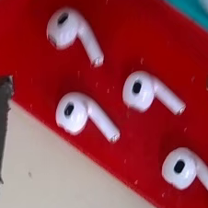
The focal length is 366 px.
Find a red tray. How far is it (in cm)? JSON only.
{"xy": [27, 24], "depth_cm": 18.5}
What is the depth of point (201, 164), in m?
0.175
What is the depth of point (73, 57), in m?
0.185
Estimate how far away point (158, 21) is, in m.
0.183
